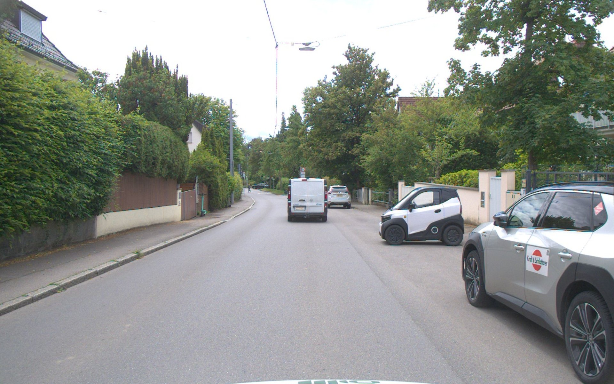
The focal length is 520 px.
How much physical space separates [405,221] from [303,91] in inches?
1648

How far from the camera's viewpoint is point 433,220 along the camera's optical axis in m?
14.2

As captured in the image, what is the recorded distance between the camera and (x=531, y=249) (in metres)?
5.39

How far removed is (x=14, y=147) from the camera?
28.6 feet

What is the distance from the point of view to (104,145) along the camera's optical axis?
1273 cm

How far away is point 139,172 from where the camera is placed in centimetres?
1598

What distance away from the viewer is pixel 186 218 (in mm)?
24860

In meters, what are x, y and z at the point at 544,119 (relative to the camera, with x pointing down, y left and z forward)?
(-1.96, -6.89, 15.32)

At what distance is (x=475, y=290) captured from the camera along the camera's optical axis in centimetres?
708

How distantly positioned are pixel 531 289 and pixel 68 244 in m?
10.7

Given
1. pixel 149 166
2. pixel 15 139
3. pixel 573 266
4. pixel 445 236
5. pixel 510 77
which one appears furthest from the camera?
pixel 510 77

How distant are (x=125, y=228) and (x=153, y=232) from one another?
105 centimetres

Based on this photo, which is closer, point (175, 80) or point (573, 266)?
point (573, 266)

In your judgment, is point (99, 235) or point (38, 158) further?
point (99, 235)

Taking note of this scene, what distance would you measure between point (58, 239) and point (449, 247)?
31.6ft

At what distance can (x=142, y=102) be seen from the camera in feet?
65.1

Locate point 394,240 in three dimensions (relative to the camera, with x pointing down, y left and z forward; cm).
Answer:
(135, -227, 1422)

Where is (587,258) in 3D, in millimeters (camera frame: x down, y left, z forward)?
(552, -2286, 4279)

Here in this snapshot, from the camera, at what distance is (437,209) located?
559 inches

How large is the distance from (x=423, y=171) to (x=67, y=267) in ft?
85.4

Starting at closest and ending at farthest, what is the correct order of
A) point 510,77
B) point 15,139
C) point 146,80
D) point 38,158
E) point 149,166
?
point 15,139, point 38,158, point 149,166, point 510,77, point 146,80

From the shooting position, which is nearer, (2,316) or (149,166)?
(2,316)

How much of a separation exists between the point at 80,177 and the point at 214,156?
1755cm
